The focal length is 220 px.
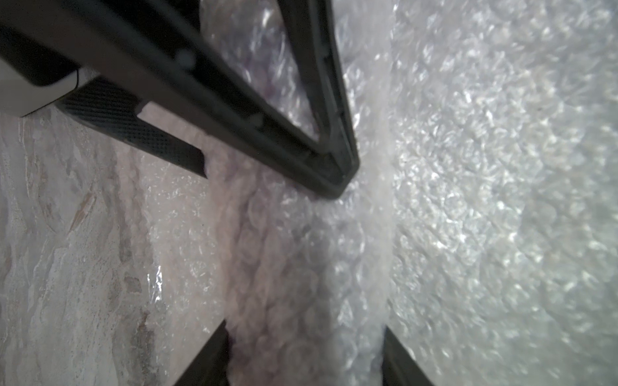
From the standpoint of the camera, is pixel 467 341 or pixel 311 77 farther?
pixel 467 341

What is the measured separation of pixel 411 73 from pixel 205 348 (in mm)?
135

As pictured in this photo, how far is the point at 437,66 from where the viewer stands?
0.340 feet

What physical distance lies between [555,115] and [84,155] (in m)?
0.302

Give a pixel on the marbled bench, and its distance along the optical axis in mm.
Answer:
(59, 235), 195 mm

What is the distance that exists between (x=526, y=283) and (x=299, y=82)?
0.386 ft

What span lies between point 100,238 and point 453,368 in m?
0.255

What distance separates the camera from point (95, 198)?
17.8 centimetres

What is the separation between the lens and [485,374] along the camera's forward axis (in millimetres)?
99

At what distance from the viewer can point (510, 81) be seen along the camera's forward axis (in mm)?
96

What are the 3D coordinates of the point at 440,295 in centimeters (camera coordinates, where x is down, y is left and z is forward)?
(4.5, -6.0, 10.4)

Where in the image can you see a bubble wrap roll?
(298, 252)

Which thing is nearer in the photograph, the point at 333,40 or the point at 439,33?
the point at 333,40

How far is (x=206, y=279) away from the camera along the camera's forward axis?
144mm

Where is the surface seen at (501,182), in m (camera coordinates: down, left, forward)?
(-0.004, -0.081, 0.097)

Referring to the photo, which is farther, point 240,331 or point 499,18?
point 499,18

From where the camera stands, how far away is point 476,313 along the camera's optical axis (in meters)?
0.100

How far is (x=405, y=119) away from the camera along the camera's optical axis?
0.108 meters

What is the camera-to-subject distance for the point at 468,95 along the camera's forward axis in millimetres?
100
